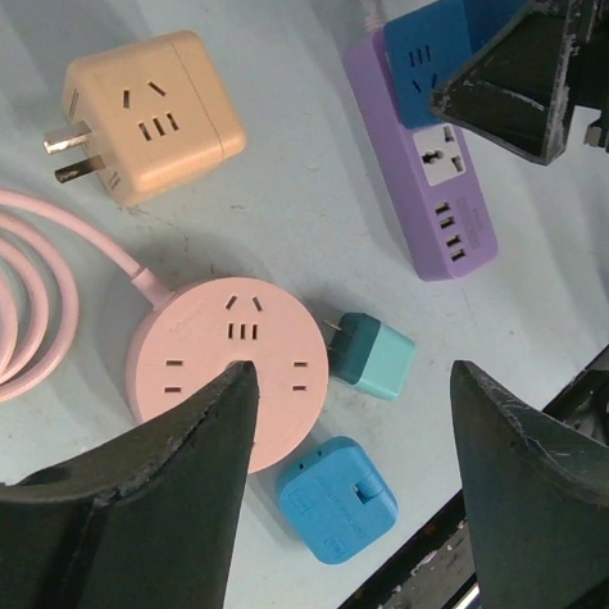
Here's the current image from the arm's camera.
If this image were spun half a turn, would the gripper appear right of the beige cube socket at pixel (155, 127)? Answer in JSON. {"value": "no"}
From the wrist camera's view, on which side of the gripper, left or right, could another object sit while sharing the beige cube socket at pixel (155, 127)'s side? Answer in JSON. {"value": "left"}
